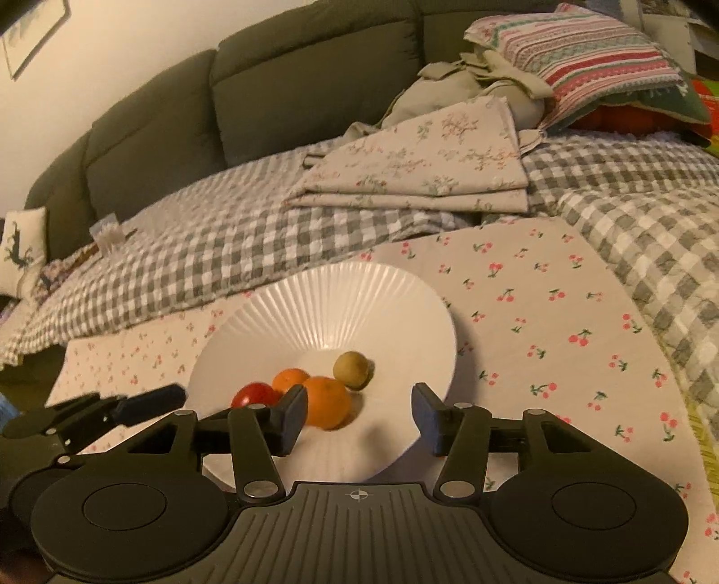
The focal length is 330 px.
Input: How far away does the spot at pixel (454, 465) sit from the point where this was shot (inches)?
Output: About 2.6in.
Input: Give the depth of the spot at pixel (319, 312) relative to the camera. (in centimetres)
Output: About 29.8cm.
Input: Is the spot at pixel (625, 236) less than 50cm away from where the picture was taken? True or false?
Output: True.
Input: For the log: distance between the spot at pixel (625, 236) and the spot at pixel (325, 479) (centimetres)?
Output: About 29.6cm.
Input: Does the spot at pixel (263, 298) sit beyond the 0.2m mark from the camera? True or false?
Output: True.
